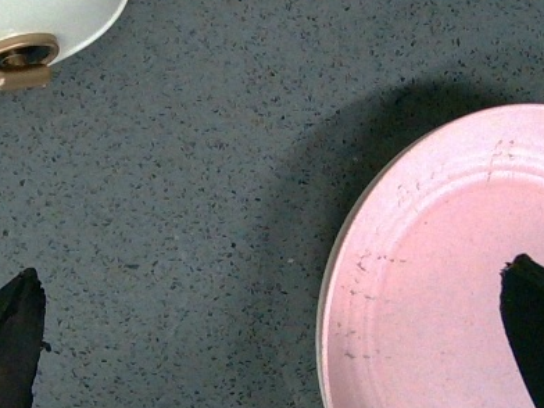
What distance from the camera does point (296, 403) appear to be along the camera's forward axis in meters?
0.278

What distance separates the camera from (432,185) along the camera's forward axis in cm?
28.5

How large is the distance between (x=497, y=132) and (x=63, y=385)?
0.241 metres

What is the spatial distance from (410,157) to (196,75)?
112mm

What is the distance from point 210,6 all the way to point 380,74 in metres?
0.098

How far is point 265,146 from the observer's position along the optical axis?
28.2 cm

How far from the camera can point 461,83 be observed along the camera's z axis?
310 mm

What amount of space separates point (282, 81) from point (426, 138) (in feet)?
0.254

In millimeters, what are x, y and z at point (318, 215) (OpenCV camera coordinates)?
(23, 6, 286)

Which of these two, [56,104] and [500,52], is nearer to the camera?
[56,104]

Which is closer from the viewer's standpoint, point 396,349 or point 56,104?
point 56,104

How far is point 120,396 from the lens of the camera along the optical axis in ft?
0.847

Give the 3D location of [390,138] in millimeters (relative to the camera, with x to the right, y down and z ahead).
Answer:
(62, -35, 299)

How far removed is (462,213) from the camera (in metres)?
0.297

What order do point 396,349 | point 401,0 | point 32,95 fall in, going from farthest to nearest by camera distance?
point 401,0, point 396,349, point 32,95

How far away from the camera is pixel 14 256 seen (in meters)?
0.251

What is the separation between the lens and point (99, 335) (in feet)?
0.845

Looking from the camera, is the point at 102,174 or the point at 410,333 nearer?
the point at 102,174

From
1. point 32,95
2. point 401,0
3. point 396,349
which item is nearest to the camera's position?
point 32,95

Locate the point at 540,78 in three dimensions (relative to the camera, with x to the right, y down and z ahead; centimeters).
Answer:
(15.0, -7.1, 32.2)

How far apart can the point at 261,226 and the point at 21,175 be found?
11.9 centimetres

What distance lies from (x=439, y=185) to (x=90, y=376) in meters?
0.193

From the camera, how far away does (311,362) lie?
0.281 metres
